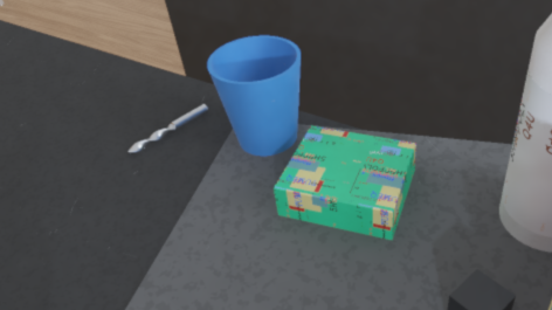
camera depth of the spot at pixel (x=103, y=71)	0.60 metres
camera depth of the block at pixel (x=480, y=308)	0.29 metres
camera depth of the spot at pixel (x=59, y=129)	0.53 metres
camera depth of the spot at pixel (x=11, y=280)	0.39 metres
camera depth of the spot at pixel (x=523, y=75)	0.72 metres
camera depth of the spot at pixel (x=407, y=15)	0.78 metres
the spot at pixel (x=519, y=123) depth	0.31 metres
